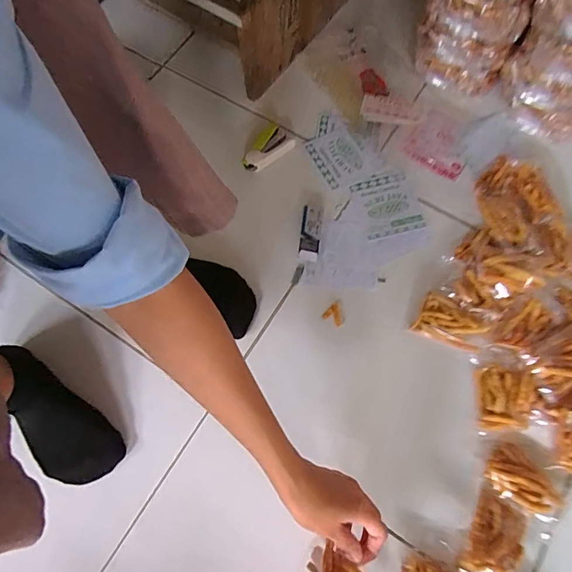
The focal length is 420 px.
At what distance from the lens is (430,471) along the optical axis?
503 millimetres

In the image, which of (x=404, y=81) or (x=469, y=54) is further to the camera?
(x=404, y=81)

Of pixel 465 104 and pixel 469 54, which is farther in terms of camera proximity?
pixel 465 104

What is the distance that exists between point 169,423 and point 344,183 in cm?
40.7

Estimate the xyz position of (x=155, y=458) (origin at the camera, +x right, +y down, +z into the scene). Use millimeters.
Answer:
(-155, 205, 518)

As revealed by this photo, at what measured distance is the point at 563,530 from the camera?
1.590 feet

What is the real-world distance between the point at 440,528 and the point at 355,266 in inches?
12.74

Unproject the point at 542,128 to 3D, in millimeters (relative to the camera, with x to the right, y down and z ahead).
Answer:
(383, -235, 620)

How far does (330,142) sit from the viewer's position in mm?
641

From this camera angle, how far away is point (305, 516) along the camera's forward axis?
0.374 meters

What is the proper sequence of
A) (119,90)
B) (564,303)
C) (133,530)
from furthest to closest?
(564,303)
(133,530)
(119,90)

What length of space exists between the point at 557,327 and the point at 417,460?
0.799 ft

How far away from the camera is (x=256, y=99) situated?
2.170 ft

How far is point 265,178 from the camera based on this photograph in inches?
24.85

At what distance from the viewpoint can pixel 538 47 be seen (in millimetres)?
534

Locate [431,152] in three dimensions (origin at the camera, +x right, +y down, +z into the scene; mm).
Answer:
(224, -205, 640)

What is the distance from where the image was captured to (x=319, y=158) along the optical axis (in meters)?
0.637

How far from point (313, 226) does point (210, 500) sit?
361mm

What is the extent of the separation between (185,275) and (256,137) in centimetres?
40.8

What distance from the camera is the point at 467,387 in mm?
532

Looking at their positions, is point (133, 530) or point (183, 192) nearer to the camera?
point (183, 192)

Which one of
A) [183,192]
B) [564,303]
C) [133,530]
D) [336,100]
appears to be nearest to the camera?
[183,192]

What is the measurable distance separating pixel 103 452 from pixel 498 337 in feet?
1.638
